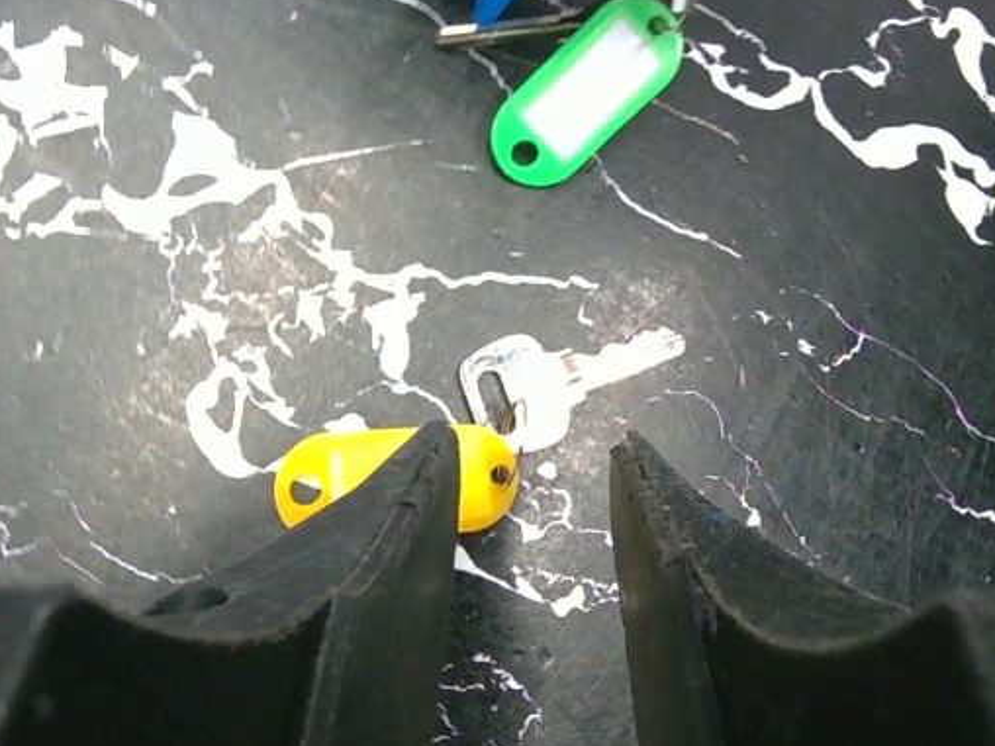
Q1. If this picture were rotated 180 degrees, would the yellow-headed metal key seen at (331,461) end up to the right or left of the green key seen at (604,77)?
A1. right

Q2. Quick one: tapping the yellow-headed metal key seen at (331,461) to move it farther from the silver key seen at (551,380). right or left side, as seen in the image?
A2. right

